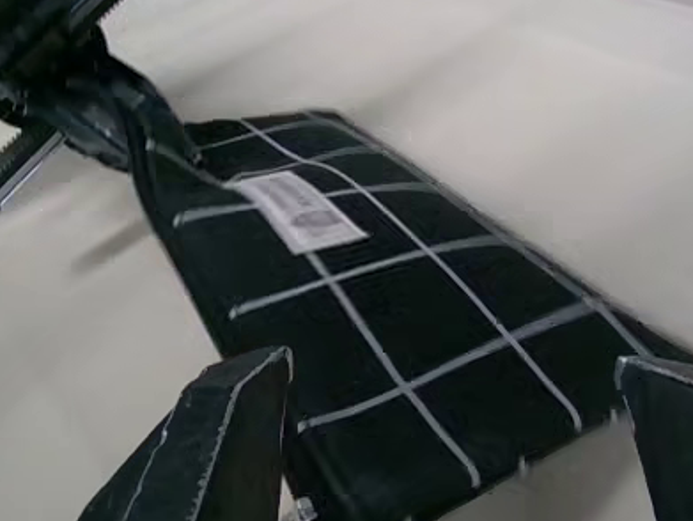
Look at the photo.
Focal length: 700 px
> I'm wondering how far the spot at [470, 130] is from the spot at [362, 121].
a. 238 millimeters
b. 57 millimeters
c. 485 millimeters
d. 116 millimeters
b.
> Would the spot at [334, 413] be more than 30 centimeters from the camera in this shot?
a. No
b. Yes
a.
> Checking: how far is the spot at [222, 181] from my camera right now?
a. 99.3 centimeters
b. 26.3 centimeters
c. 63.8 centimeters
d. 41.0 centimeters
b.
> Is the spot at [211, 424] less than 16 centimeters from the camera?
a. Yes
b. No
a.
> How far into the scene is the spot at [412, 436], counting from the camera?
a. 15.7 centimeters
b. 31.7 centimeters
a.
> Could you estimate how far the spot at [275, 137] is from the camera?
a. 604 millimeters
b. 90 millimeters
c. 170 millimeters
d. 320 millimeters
d.
